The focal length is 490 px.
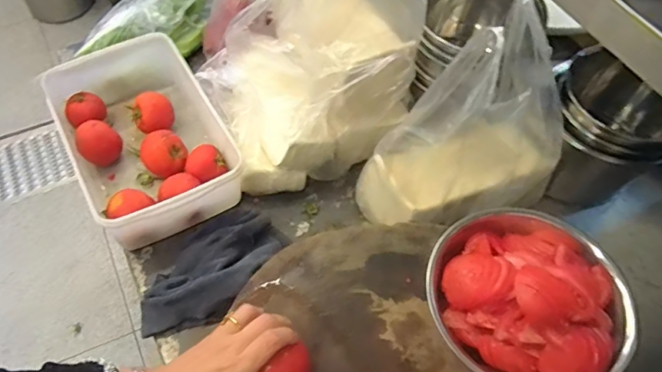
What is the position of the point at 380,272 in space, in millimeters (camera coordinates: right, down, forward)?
(52, 95, 543)

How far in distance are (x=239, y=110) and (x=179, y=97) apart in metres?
0.174

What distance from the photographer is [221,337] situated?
42.6 cm

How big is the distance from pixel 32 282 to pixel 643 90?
58.32 inches

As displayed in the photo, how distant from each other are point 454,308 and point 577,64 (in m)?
0.374

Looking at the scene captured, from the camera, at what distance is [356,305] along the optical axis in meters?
0.521

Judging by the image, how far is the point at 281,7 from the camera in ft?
2.000

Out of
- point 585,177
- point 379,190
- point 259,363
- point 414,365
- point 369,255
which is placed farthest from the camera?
point 585,177

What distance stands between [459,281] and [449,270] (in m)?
0.017

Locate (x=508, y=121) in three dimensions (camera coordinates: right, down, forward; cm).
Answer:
(19.1, -7.0, 57.9)

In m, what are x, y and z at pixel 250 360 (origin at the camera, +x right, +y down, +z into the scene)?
(-0.069, 0.148, 0.401)

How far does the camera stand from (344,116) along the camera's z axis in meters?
0.644

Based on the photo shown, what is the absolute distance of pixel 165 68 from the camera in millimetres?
755

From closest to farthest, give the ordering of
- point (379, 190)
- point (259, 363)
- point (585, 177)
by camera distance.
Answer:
point (259, 363) → point (379, 190) → point (585, 177)

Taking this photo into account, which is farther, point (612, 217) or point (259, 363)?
point (612, 217)

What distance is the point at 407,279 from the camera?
542 millimetres

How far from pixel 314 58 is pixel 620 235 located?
463 mm

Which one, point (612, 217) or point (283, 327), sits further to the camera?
point (612, 217)

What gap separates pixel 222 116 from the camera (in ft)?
2.168

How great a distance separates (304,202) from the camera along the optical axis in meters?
0.687

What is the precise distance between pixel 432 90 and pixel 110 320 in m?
1.153

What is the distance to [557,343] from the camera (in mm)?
461
